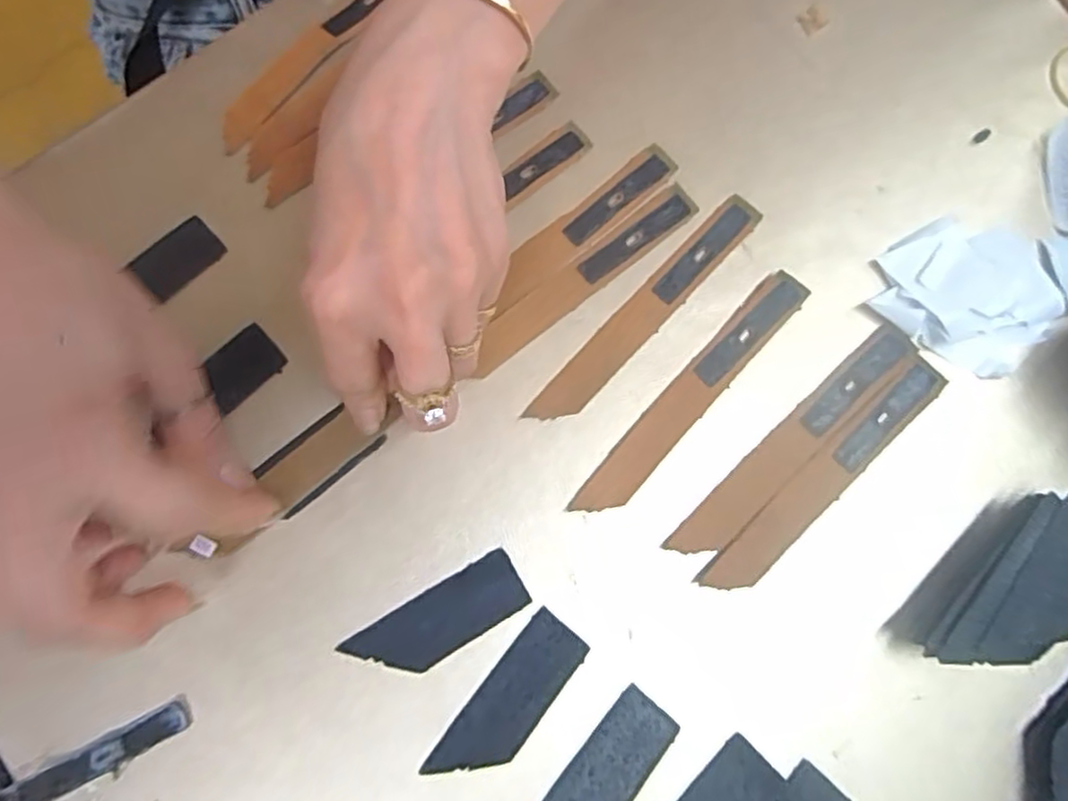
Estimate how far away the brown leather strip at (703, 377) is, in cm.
27.5
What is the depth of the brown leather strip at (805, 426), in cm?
27.1
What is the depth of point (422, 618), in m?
0.248
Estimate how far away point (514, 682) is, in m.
0.241
